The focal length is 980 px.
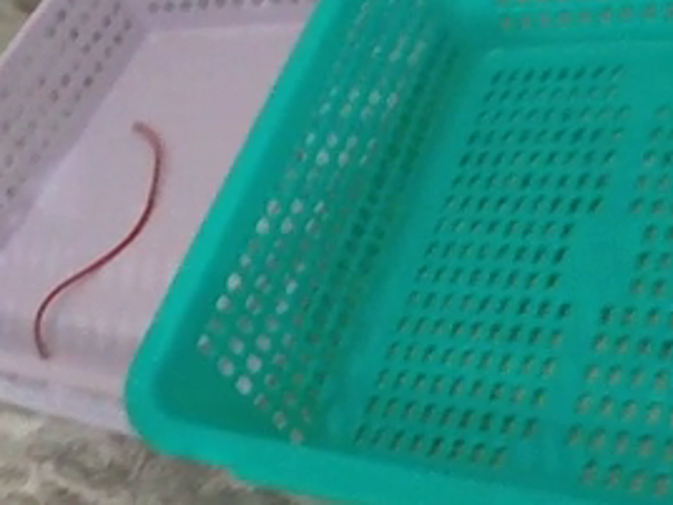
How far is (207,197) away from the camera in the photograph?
58.4cm

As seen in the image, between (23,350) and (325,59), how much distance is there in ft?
0.798

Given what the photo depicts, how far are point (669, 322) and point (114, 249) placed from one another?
0.314 metres

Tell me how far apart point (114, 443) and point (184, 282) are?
13.8 cm

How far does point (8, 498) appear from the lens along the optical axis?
0.486m

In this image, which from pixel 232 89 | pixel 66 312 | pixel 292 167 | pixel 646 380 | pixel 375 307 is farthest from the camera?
pixel 232 89

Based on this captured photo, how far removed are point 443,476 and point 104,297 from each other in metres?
0.310

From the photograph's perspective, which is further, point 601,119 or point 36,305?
point 36,305

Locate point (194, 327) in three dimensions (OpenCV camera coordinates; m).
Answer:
(-0.057, 0.030, 0.385)

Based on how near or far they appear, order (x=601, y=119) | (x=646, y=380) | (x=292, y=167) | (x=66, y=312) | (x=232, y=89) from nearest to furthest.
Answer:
(x=646, y=380) → (x=292, y=167) → (x=601, y=119) → (x=66, y=312) → (x=232, y=89)

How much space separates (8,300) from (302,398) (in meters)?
0.243

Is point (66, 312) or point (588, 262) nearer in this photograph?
point (588, 262)

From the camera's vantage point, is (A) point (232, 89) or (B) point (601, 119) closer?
(B) point (601, 119)

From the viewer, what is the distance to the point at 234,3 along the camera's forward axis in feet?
2.201

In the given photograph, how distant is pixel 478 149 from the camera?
1.739 ft

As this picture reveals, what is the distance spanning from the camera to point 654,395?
0.406 metres

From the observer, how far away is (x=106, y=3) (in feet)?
2.252

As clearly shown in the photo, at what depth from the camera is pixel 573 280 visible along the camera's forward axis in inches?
17.96

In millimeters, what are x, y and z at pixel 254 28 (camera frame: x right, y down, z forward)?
(-57, -151, 678)

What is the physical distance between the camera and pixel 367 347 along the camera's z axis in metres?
0.466

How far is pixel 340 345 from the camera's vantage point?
0.459 meters

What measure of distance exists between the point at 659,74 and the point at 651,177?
7.0 cm

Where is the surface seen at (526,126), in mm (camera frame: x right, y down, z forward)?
(96, -64, 528)
